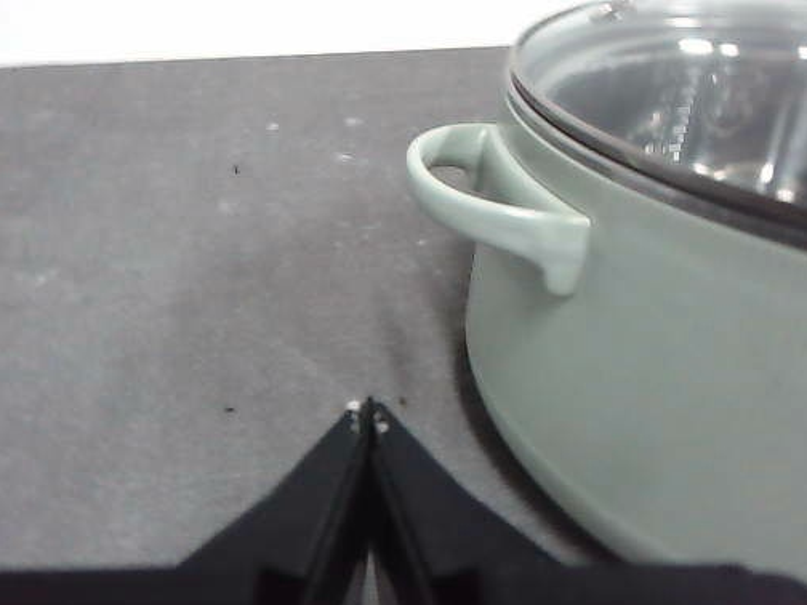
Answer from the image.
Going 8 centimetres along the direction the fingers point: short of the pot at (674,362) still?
No
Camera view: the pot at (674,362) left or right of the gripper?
right
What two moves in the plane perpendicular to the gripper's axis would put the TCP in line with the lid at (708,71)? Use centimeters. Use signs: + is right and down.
[15.0, -4.6]
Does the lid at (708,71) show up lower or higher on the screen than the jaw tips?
Higher
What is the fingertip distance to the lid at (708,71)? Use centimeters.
27.0
